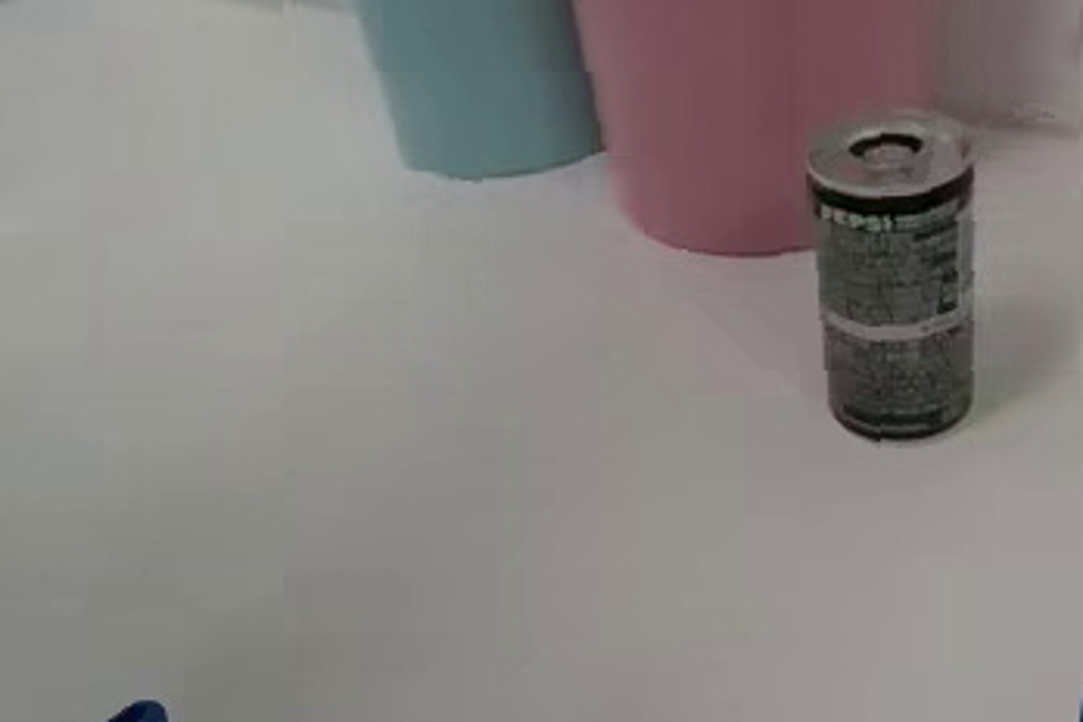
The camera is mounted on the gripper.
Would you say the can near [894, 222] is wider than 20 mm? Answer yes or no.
yes
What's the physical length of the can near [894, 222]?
110 mm
